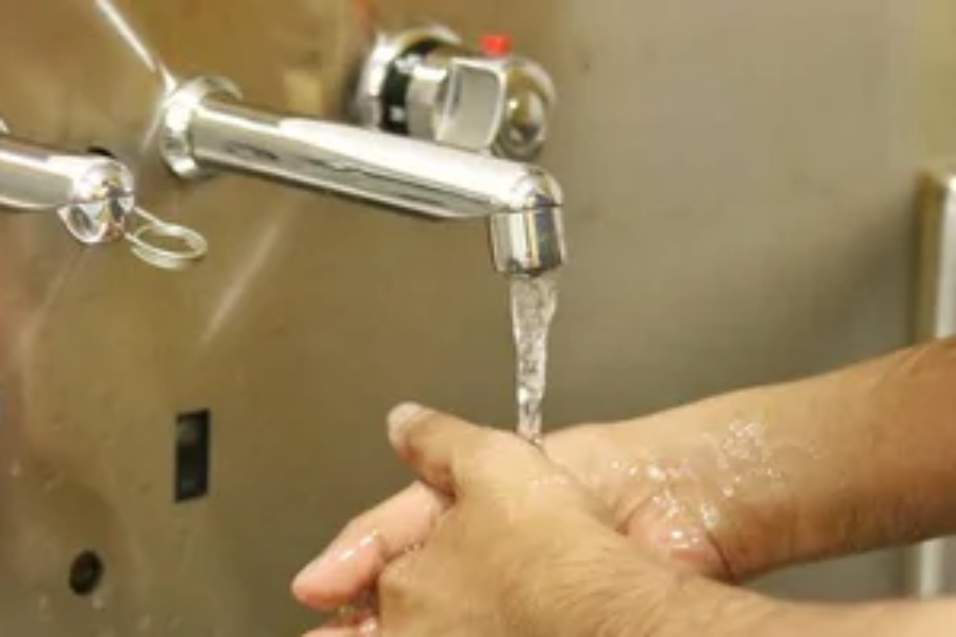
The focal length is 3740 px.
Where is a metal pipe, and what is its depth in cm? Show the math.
Position in the image: (368, 170)
Endpoints: (164, 113), (562, 227)
Span in the image = √((562 − 164)² + (227 − 113)²) = 414 px
Actual span ≈ 17.0 cm
Distance from the camera = focal length × actual span ÷ span in the image = 3740 × 17.0 ÷ 414 = 153.6 cm
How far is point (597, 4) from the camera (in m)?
1.798
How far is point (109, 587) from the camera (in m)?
1.708
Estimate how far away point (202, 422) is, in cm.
171.9
